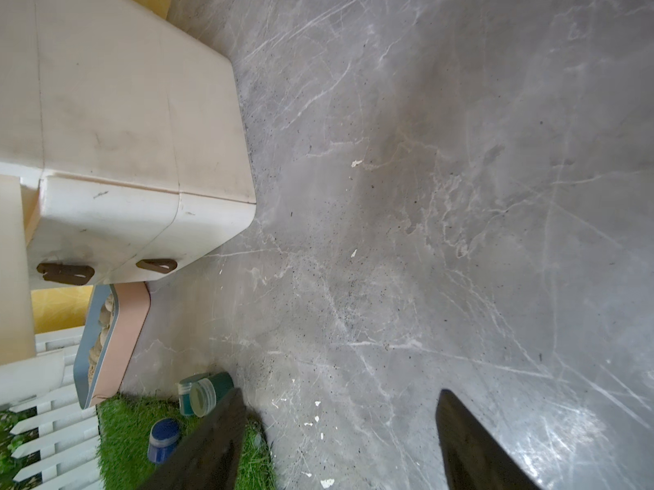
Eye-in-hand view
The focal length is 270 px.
Q1. From the viewpoint of this shot, is point x=612, y=192 under 8.4 centimetres away?
Options: No | Yes
A1. No

Q2. What is the distance between the camera and point x=523, y=423?
Options: 32 centimetres | 66 centimetres | 15 centimetres | 7 centimetres
A2. 15 centimetres

Q3. Tell me if point x=618, y=193 is beyond 6 centimetres from the camera.
Options: Yes | No
A3. Yes

Q4. What distance is point x=498, y=182 from the camera at?
Options: 16 centimetres | 28 centimetres | 48 centimetres
A4. 16 centimetres

Q5. Tell me the distance from the viewpoint to point x=38, y=36.
Options: 18 centimetres | 33 centimetres | 61 centimetres
A5. 18 centimetres

Q6. What's the length of the vector from point x=612, y=192 to point x=523, y=423?
Options: 13 centimetres | 7 centimetres | 24 centimetres
A6. 13 centimetres

Q7. What's the camera's distance to point x=521, y=446?
Options: 25 centimetres | 42 centimetres | 15 centimetres
A7. 15 centimetres

